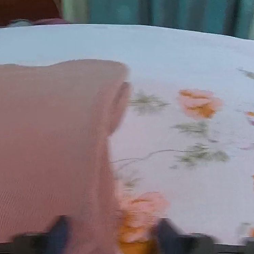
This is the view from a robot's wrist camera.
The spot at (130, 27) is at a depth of 0.446m.
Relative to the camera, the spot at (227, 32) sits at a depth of 1.154m.
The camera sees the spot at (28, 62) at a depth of 0.336m.
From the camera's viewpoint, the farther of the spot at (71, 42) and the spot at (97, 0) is the spot at (97, 0).
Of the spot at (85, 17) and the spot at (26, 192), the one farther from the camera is the spot at (85, 17).
